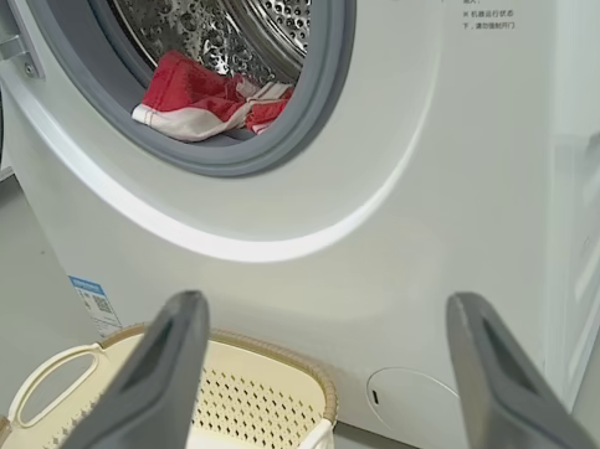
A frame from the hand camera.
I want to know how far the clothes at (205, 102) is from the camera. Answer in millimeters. 638 millimeters
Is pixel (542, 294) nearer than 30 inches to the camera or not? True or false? True
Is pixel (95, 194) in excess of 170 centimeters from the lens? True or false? False
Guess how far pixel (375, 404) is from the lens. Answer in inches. 24.3 inches
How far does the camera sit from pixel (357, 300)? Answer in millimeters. 546 millimeters
